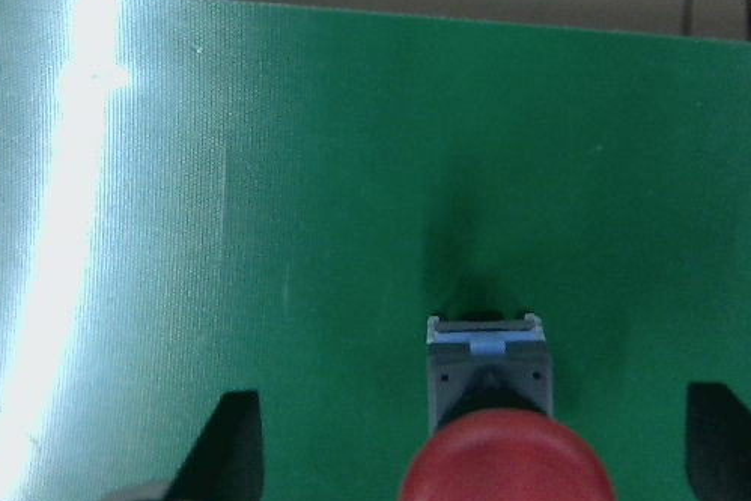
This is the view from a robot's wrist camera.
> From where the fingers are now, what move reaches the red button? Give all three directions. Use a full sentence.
Getting the fingertips onto the red button requires moving 0.2 inches right, 0.4 inches down and 0.2 inches back.
